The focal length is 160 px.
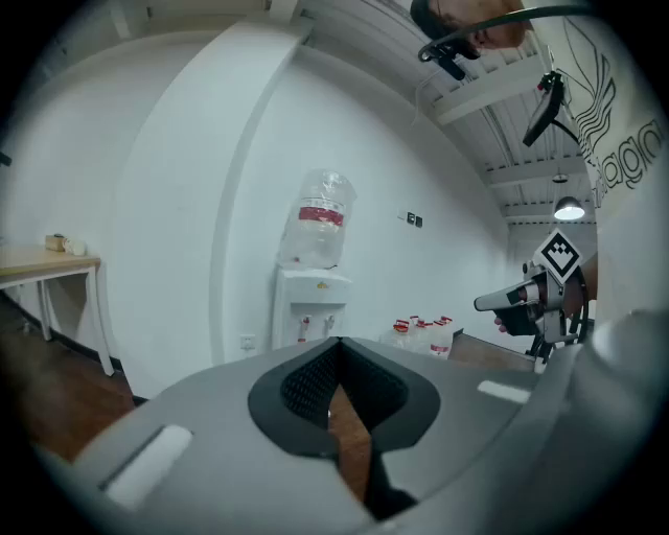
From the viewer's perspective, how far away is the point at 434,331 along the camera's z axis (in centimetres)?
114.0

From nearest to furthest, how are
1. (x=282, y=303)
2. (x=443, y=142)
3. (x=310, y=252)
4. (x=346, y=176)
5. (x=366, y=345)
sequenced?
(x=366, y=345) → (x=282, y=303) → (x=310, y=252) → (x=346, y=176) → (x=443, y=142)

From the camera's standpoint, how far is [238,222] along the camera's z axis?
73.6cm

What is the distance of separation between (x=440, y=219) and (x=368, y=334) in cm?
136.4

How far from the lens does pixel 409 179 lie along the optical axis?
49.34 inches

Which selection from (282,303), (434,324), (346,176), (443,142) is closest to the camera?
(282,303)

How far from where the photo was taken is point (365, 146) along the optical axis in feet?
3.445

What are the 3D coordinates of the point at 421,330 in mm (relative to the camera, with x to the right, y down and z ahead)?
(691, 535, 1125)

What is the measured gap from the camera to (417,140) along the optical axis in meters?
1.317

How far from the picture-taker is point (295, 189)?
854 millimetres

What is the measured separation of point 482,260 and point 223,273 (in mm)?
3220

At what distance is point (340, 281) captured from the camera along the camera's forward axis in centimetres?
62.6

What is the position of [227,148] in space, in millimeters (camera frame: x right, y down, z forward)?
(-466, -497, 506)

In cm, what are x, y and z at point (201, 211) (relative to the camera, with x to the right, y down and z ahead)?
(-51.7, -20.3, 48.0)

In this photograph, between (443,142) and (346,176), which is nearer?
(346,176)

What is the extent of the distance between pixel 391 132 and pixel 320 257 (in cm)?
141.4

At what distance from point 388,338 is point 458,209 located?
1762mm

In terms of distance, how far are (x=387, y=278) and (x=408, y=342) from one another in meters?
0.503

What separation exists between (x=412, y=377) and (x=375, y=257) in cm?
108.7

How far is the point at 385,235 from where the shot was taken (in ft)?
3.749

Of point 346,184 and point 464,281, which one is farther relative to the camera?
point 464,281

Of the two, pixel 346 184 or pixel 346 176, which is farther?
pixel 346 176

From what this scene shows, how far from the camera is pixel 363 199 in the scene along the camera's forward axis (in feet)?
3.459
